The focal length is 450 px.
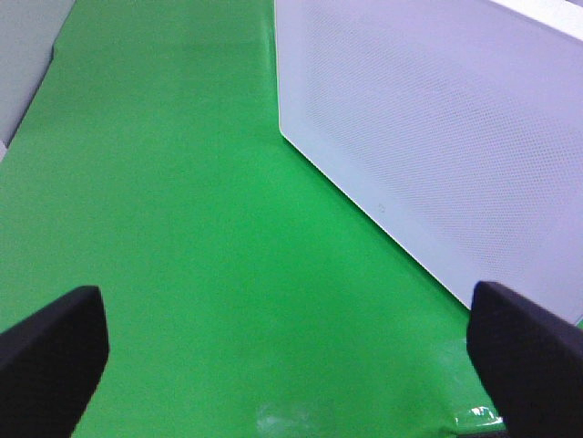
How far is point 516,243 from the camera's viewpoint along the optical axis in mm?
309

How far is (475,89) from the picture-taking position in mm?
284

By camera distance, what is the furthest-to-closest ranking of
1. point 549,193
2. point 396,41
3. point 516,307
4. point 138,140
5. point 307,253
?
point 138,140 > point 307,253 > point 396,41 > point 549,193 > point 516,307

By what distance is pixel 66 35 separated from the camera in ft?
2.381

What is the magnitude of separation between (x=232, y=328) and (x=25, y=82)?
0.478 meters

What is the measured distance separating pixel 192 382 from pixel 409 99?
0.273m

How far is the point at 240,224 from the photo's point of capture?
0.458 m

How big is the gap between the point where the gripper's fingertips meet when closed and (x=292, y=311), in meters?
0.277

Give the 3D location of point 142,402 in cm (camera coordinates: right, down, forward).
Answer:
(-11.2, 15.4, 34.4)

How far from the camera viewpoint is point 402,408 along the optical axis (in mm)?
335

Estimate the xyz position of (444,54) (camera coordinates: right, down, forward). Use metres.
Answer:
(0.100, -0.093, 0.292)

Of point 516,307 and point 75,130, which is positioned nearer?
point 516,307

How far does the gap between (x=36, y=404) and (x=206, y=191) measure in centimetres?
40.5

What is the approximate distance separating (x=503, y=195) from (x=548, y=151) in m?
0.048

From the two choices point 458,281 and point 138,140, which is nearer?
point 458,281

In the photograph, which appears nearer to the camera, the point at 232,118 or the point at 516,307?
the point at 516,307

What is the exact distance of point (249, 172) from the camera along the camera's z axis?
1.666 feet

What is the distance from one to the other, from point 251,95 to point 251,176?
6.07 inches

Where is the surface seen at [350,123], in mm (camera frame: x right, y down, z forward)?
(55, -69, 410)

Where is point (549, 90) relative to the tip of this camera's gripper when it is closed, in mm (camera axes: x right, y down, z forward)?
(140, -90, 124)

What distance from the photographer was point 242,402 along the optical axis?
0.341 metres

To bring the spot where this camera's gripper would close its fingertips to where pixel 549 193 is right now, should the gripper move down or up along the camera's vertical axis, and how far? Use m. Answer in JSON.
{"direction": "up", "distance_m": 0.035}

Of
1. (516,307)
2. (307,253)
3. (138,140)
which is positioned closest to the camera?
(516,307)

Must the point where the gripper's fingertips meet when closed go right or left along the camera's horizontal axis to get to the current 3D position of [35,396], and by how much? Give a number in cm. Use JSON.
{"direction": "left", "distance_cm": 5.0}

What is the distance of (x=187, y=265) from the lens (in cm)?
42.6

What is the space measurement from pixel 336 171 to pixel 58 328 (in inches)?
15.22

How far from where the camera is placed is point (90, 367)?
11.1 centimetres
